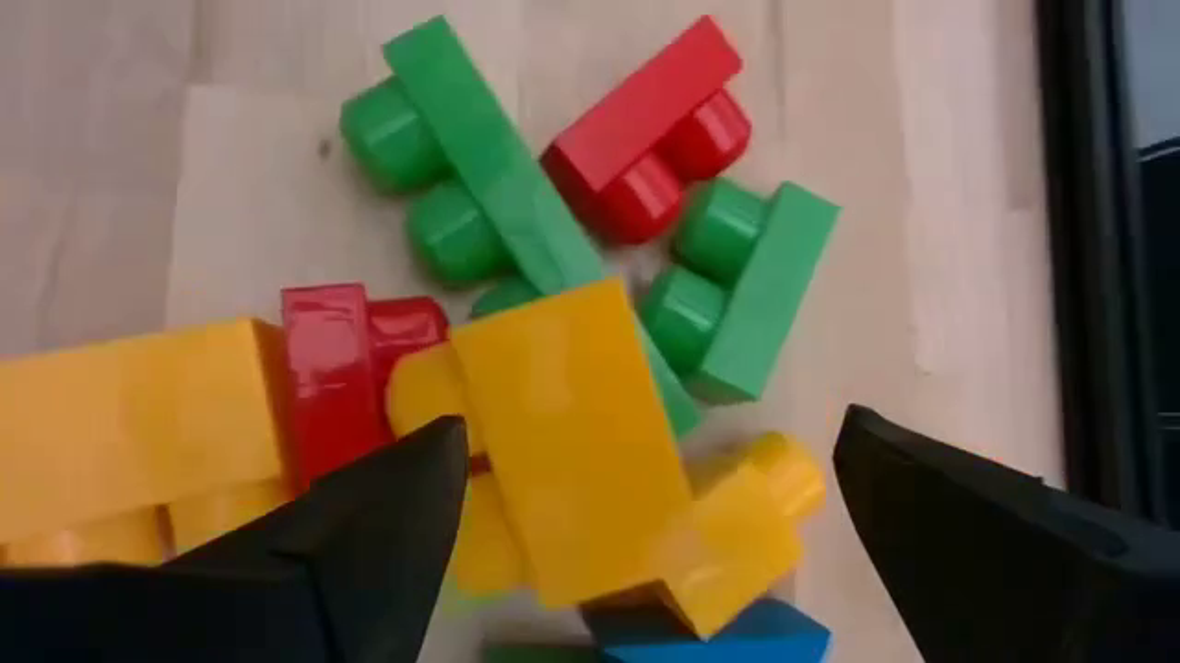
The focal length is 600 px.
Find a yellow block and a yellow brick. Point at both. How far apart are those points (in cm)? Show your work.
Yellow block: pixel (141, 426), depth ≈ 12.8 cm
Yellow brick: pixel (566, 417), depth ≈ 12.2 cm
Offset across the image ≈ 9.3 cm
Depth offset = 12.8 - 12.2 = 0.6 cm
Straight-line distance = √(offset across the image² + depth offset²) = √(9.3² + 0.6²) = 9.3 cm
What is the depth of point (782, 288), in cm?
16.6
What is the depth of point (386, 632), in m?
0.073
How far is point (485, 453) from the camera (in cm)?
12.7
